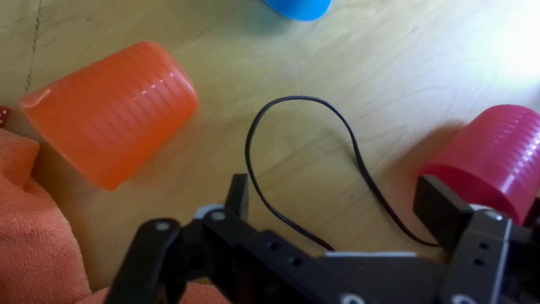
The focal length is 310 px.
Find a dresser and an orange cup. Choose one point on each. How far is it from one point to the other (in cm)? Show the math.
Dresser: pixel (298, 143), depth ≈ 26.2 cm
Orange cup: pixel (112, 116), depth ≈ 17.9 cm
Gap in the image plane ≈ 11.5 cm
Depth gap = 26.2 − 17.9 = 8.3 cm
Straight-line distance = √(gap in the image plane² + depth gap²) = √(11.5² + 8.3²) = 14.2 cm
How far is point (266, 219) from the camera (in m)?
0.256
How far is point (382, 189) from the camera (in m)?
0.271
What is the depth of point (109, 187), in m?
0.191
